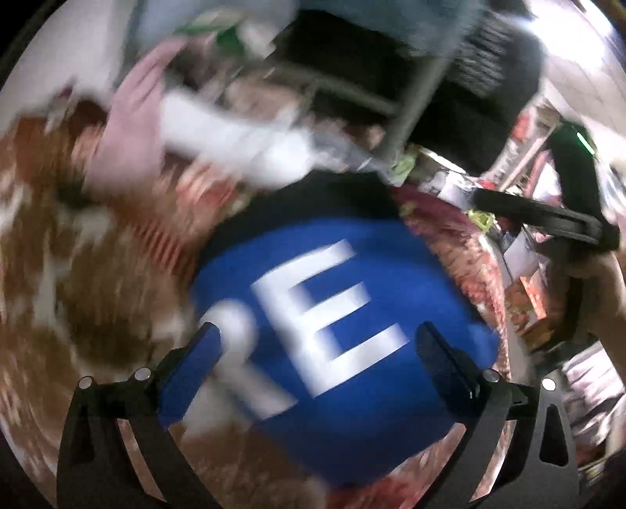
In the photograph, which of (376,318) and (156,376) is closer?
(156,376)

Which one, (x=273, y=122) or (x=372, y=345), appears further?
(x=273, y=122)

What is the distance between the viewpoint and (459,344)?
18.2cm

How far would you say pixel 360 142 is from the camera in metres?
0.533

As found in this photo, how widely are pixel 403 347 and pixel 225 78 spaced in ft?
2.087

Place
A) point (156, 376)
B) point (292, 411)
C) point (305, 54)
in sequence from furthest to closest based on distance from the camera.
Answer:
point (305, 54) → point (292, 411) → point (156, 376)

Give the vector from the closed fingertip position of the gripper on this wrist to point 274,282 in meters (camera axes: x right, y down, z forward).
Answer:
(-0.035, -0.015, 0.069)

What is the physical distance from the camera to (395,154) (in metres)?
0.501

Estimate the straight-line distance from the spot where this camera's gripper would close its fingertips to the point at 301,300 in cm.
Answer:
6.4

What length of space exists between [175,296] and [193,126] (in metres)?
0.338

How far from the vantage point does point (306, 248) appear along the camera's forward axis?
0.722ft

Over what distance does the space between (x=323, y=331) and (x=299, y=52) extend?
23.93 inches

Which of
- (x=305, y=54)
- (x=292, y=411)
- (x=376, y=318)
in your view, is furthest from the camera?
(x=305, y=54)

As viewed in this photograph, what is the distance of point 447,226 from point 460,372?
42.1 centimetres

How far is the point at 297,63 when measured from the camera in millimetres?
446

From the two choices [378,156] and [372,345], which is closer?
[372,345]

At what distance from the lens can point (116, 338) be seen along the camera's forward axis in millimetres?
195

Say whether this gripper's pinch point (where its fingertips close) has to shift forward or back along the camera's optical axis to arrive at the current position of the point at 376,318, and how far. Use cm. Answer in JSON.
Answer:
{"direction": "forward", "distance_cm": 5.9}

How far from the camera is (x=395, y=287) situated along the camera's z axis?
0.207 m

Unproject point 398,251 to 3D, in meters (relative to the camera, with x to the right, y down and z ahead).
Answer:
(0.082, -0.008, 0.234)

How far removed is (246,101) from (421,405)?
1.926 feet

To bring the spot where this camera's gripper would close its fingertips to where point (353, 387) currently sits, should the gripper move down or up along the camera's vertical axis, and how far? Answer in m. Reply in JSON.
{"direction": "down", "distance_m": 0.059}

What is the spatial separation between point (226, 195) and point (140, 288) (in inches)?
8.16

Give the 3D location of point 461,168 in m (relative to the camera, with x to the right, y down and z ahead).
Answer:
(0.416, -0.261, 0.576)

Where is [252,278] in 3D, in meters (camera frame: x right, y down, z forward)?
(-0.055, 0.017, 0.201)

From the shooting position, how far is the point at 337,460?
0.132 metres

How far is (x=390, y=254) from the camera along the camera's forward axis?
0.752 feet
